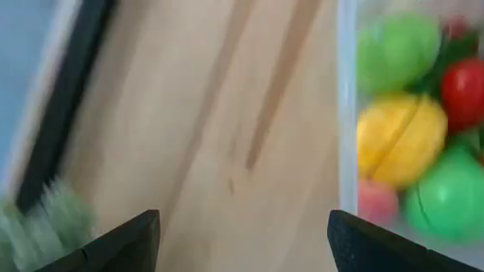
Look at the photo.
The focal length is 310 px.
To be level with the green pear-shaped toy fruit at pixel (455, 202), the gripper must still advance 5.0 centimeters.
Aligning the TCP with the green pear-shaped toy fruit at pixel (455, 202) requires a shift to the right.
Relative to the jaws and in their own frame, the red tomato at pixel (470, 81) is 12.1 centimeters right, 4.6 centimeters up and 7.2 centimeters forward.
